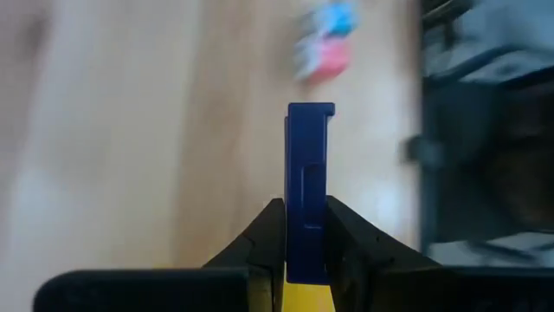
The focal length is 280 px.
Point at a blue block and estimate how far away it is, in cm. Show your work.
Position in the image: (308, 116)
Edge pixels: (303, 282), (310, 103)
Size in the image = sqrt((310 - 303)^2 + (282 - 103)^2) = 179 px
Actual size ≈ 6.0 cm
Depth = focal length * actual size / size in the image = 280 * 6.0 / 179 = 9.4 cm
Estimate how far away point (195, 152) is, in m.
0.204
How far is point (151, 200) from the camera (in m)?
0.188
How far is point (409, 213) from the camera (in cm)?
28.3
